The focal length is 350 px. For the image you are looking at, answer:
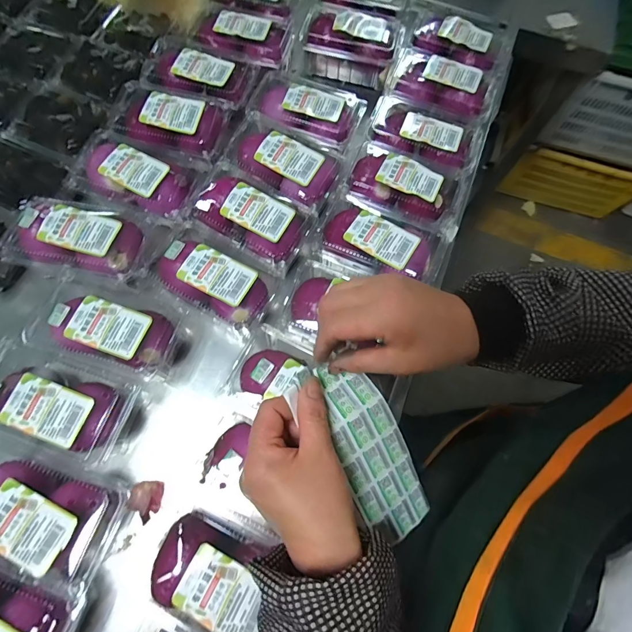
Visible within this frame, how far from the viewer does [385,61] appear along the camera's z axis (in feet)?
1.944

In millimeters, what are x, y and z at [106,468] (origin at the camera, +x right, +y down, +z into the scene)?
(-268, 196, 452)

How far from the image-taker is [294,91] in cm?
54.4

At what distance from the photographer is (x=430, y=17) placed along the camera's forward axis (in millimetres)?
617

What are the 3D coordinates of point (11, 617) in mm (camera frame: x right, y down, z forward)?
(-285, 282, 330)

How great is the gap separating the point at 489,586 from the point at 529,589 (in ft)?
0.066

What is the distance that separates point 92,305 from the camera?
429 millimetres

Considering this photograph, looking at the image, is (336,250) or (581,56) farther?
(581,56)

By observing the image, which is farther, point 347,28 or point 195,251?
point 347,28

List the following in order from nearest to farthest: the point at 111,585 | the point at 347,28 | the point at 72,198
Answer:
the point at 111,585 < the point at 72,198 < the point at 347,28

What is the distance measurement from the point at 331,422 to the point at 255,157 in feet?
1.288

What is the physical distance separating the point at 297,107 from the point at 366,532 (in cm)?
55.5

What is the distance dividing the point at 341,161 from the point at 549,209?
1236 mm

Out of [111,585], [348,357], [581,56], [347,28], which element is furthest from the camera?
[581,56]

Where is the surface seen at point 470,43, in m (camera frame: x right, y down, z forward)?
(0.252, -0.444, 0.575)

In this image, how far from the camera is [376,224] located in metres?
0.473

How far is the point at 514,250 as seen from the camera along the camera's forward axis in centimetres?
136.7

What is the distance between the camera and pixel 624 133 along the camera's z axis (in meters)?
1.042

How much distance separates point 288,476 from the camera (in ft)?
0.767

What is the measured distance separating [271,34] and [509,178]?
104.0cm

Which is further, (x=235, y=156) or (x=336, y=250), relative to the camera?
(x=235, y=156)

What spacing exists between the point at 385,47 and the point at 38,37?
0.577 metres

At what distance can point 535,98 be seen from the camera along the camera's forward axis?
3.336 feet
